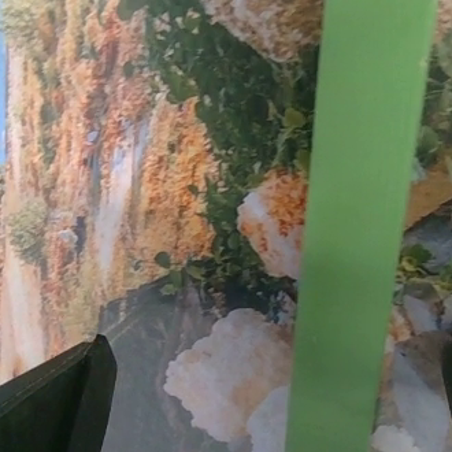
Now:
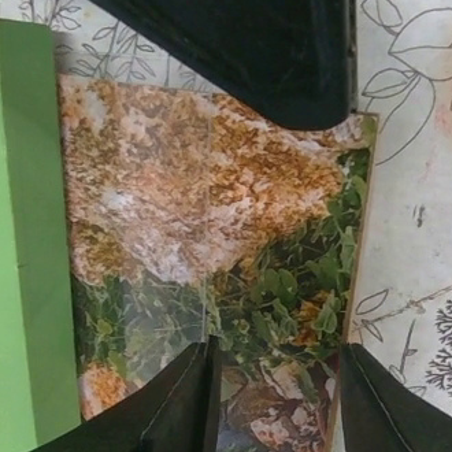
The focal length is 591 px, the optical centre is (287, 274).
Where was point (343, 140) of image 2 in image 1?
out of view
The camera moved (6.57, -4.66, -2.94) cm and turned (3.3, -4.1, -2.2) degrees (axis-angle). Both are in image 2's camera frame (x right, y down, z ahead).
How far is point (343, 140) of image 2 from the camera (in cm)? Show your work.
Match in image 1: out of view, so can't triangulate
Estimated depth ≈ 13.7 cm
